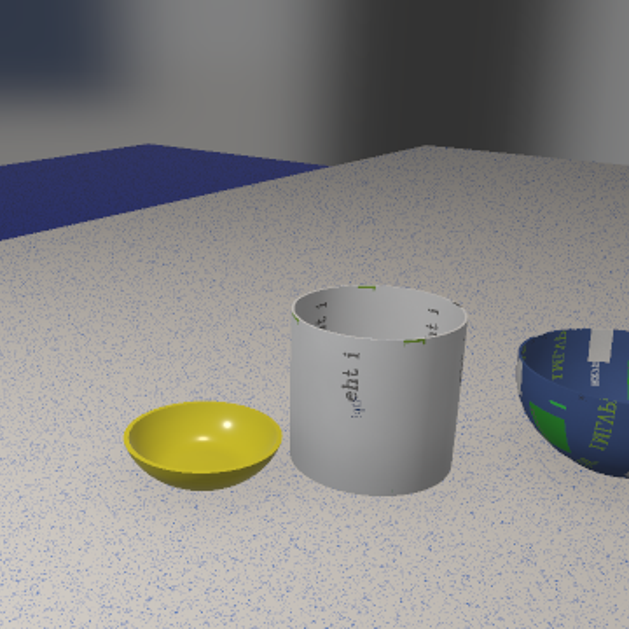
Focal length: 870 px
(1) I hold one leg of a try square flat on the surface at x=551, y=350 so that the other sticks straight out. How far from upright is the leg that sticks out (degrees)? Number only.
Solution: 85
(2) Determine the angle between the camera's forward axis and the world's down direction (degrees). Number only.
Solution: 71
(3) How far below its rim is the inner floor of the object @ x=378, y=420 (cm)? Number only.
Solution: 9
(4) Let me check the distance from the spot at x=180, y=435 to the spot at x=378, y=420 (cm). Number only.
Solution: 12
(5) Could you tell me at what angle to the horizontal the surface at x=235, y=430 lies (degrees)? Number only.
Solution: 48
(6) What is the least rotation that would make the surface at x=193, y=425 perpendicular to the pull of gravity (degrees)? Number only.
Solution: 50
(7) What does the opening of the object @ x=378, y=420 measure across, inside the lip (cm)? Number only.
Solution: 9
